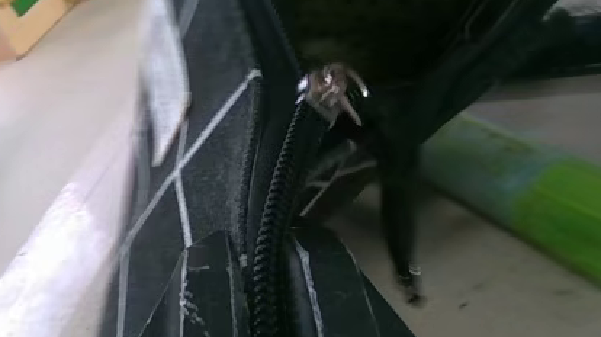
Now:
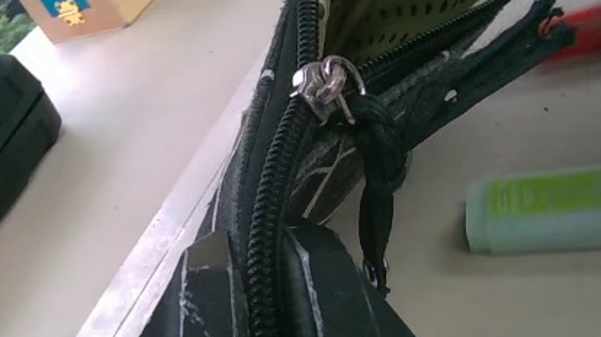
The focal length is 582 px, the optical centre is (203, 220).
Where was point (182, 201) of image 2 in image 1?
[42, 235]
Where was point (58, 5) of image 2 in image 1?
out of view
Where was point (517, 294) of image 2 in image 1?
hidden
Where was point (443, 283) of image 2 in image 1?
hidden
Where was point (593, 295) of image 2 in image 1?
hidden
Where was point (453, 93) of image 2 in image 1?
moved
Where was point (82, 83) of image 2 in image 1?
out of view
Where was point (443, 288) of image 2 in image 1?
hidden
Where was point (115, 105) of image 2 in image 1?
out of view
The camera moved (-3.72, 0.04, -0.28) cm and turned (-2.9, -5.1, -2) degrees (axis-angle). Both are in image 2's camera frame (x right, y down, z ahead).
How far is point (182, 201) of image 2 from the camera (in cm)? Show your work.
In image 1: (42, 235)
Lens distortion: small
With the camera's turn undone = (42, 235) rotated by (2.9, 5.1, 2) degrees = (97, 201)
Parallax in x = 97 - 182 = -85 px
Pixels from centre = 97 - 203 = -106 px
Depth = (focal length * move right - pixels from centre * move ahead) / parallax = (582 * (-3.72) - (-106) * (-0.28)) / (-85) = (-2165.04 - 29.68) / (-85) = -2194.72 / (-85) = 25.8 cm
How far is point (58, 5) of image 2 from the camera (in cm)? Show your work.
In image 1: out of view, so can't triangulate
Depth by eye ≈ 45.9 cm
